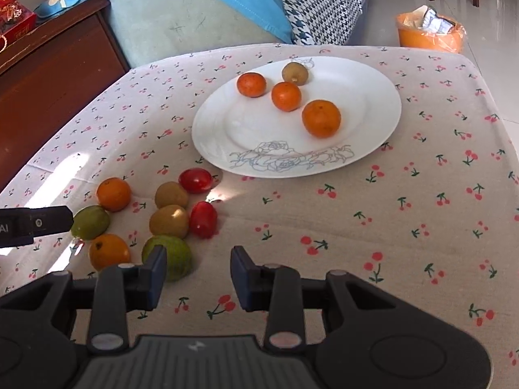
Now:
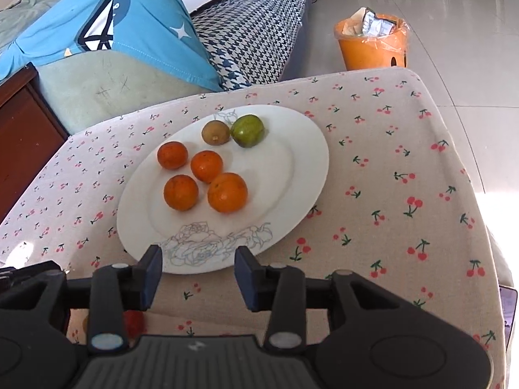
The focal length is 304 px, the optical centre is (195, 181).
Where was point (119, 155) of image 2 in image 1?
[189, 85]
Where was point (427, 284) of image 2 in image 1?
[483, 219]
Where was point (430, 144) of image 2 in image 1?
[484, 115]
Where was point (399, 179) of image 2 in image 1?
[458, 135]
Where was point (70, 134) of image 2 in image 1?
[132, 67]
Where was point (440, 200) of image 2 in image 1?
[492, 158]
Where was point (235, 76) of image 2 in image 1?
[306, 36]
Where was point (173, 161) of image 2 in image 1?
[254, 89]
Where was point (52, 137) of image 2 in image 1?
[114, 67]
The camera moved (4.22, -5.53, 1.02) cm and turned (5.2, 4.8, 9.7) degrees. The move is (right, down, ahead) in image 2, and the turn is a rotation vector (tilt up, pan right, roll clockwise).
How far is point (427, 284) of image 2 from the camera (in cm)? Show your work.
Same point in image 1: (483, 219)
Lens distortion: too large to triangulate
Estimated depth ~ 13.4 cm
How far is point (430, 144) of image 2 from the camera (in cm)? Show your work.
Same point in image 1: (484, 115)
Lens distortion: too large to triangulate
Estimated depth ~ 19.7 cm
